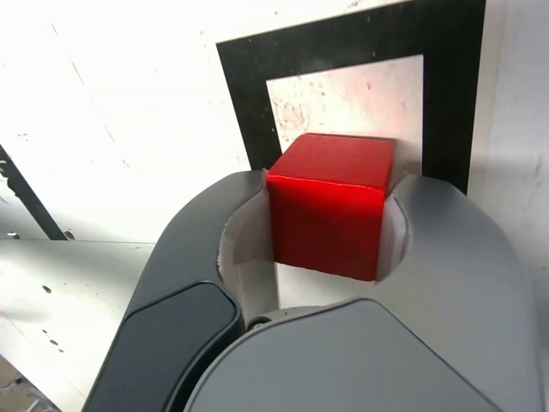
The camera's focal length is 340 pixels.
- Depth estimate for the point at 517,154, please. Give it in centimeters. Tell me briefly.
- Depth: 12.9cm.
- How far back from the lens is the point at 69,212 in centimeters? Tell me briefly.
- Roughly 23.6cm.
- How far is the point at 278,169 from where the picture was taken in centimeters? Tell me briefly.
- It's 11.6cm away.
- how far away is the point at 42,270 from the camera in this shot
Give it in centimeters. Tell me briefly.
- 29.8cm or so.
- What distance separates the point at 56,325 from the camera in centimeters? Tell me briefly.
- Roughly 35.9cm from the viewpoint.
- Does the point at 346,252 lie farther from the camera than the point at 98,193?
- nope
